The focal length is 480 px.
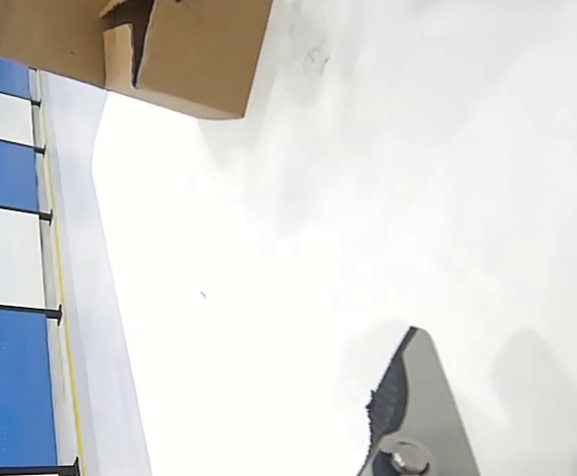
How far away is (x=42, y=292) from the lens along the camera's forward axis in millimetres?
3727

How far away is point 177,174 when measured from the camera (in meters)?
0.427

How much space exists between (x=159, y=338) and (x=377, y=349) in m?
0.237

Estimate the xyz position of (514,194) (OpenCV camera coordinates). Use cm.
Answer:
(7.5, -1.4, 18.8)

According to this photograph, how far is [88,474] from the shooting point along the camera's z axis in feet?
8.218

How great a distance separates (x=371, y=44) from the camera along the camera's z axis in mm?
262

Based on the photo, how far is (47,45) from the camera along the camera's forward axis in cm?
34.2

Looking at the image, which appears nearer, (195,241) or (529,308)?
(529,308)

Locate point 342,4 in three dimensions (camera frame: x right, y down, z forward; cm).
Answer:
(2.6, -12.2, 28.7)

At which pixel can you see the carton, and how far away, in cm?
[189,38], 31.7 cm

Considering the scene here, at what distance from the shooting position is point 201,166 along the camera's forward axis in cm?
39.1

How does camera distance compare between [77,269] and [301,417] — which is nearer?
[301,417]

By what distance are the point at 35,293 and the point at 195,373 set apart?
3.904 metres

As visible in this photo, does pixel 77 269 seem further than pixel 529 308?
Yes

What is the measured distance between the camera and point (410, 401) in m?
0.101

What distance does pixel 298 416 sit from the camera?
9.72 inches

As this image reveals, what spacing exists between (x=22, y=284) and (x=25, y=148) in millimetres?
2161

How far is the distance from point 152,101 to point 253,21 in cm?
8.4
